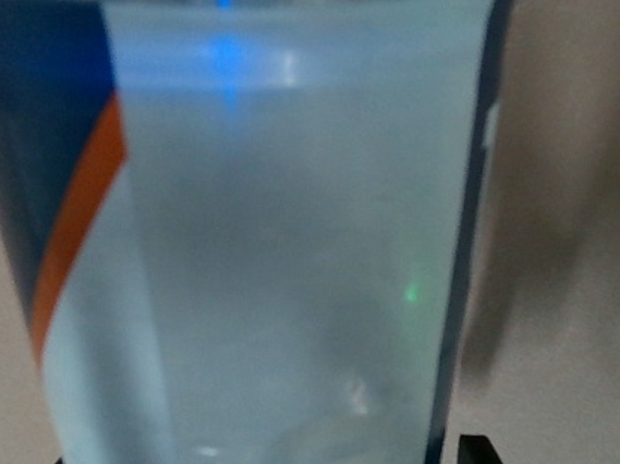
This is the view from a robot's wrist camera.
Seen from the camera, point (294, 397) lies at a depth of 10 cm.
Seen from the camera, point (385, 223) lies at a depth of 10 cm.
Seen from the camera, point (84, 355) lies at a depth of 10 cm.
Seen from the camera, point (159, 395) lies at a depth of 10 cm.
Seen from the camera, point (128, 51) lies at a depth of 8 cm.
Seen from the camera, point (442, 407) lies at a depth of 13 cm.
